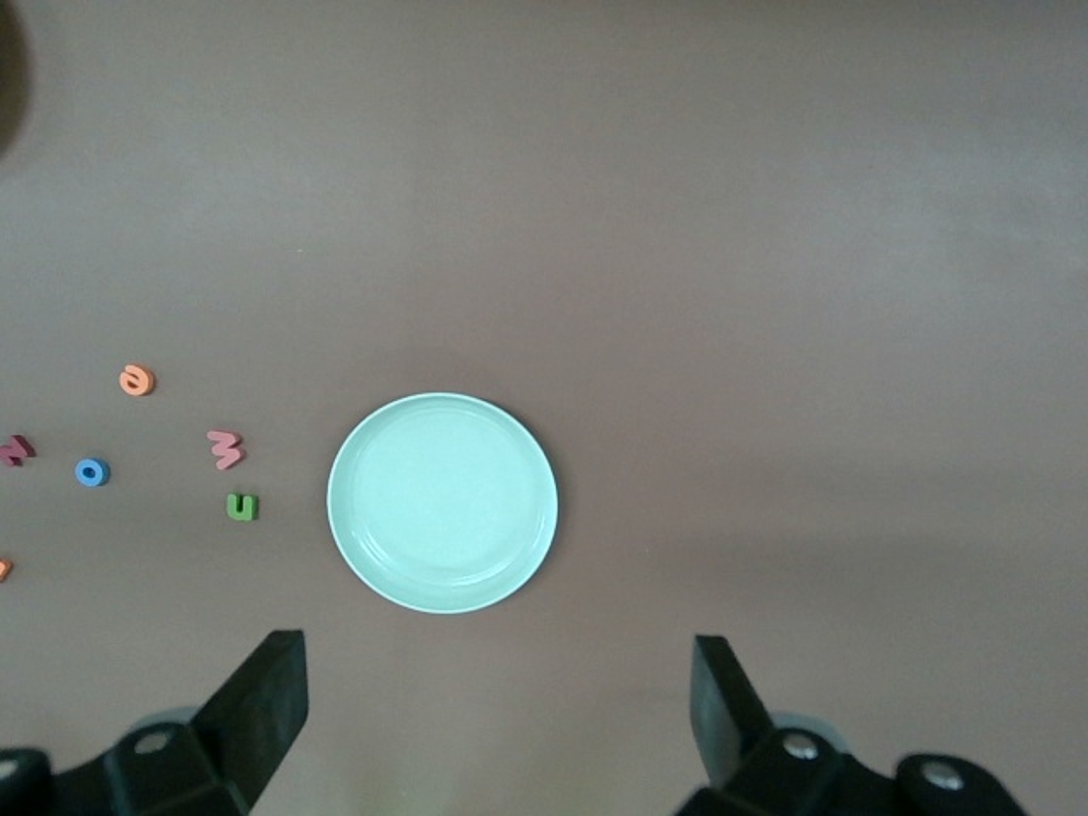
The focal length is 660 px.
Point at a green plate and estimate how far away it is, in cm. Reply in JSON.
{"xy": [442, 502], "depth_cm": 58.7}
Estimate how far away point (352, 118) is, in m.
0.537
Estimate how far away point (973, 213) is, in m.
0.541
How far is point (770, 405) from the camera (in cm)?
57.1
